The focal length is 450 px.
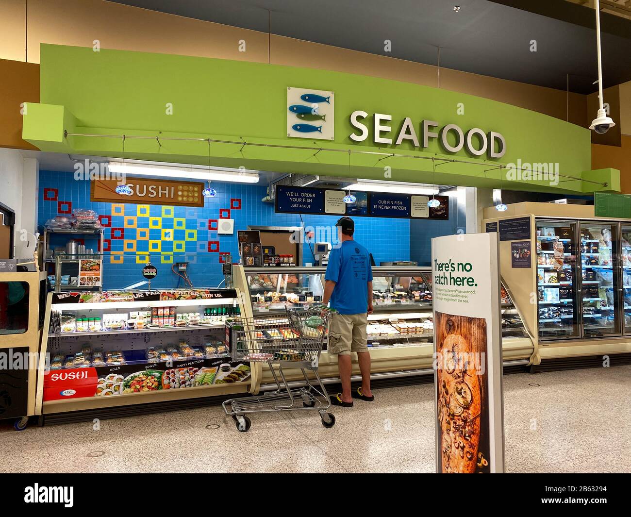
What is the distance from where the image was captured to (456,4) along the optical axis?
5957 mm

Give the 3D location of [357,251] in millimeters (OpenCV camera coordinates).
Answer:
(477, -83, 5109)

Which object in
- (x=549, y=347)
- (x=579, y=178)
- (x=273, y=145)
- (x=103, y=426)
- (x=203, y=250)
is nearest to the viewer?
(x=103, y=426)

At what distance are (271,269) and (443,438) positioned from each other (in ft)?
10.6

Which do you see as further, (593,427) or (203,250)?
(203,250)

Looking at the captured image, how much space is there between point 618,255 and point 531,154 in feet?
7.43

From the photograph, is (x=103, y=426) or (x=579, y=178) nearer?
(x=103, y=426)

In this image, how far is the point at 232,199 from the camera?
10109 mm

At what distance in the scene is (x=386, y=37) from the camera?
22.7 ft

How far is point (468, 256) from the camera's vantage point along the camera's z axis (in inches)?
97.2

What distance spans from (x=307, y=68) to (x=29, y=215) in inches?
224

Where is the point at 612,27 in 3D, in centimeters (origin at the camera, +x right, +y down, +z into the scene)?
(452, -352, 685)

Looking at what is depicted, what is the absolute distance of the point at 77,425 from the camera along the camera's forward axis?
425 cm

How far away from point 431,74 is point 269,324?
5740 mm

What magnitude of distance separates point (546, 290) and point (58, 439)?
6701 mm

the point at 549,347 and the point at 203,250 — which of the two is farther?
the point at 203,250

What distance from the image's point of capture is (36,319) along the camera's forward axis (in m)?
4.24

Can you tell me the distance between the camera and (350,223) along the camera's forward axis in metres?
5.10

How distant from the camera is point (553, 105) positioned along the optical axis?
29.6 feet

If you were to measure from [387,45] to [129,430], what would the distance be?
6.50 metres

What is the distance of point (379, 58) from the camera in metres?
7.58

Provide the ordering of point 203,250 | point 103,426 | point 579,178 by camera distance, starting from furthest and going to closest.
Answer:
point 203,250 > point 579,178 > point 103,426

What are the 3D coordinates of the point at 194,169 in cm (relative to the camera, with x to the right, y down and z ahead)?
(-186, -137, 695)
